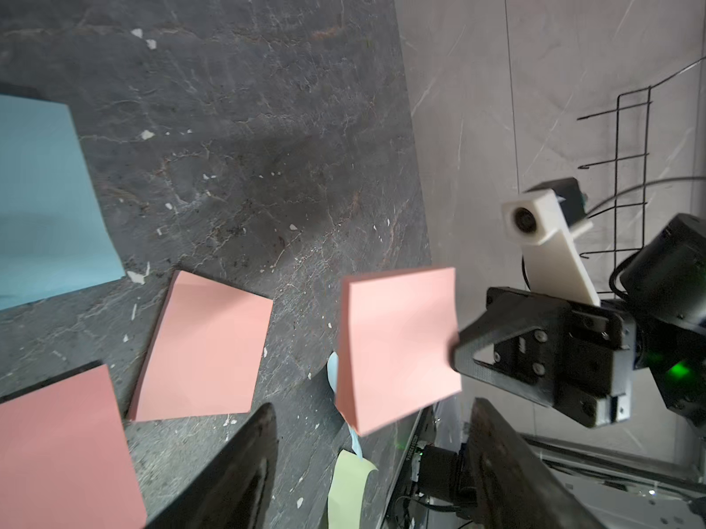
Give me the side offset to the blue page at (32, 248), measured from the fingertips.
left by 13.5 cm
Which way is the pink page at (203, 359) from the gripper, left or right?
left
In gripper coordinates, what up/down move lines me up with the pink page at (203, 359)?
down by 5.0 cm
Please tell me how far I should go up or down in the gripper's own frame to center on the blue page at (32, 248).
up by 3.6 cm
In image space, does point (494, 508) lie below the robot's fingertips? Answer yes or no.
yes
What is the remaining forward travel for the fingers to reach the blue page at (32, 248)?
4.3 cm
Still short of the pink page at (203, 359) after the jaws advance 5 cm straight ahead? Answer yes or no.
yes
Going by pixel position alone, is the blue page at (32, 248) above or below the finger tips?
above
